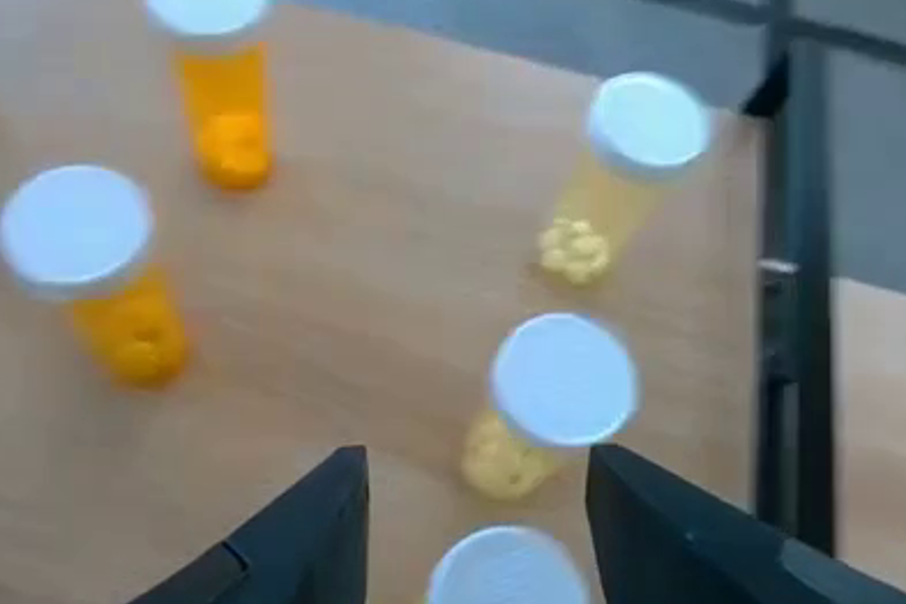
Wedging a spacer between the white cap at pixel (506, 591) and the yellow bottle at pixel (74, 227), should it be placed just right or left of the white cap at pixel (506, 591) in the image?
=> left
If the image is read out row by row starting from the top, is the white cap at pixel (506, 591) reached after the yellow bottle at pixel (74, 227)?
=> yes
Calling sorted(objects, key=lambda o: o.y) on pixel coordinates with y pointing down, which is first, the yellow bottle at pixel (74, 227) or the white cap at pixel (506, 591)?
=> the yellow bottle
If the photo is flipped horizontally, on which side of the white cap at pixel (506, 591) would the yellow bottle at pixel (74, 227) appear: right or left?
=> right
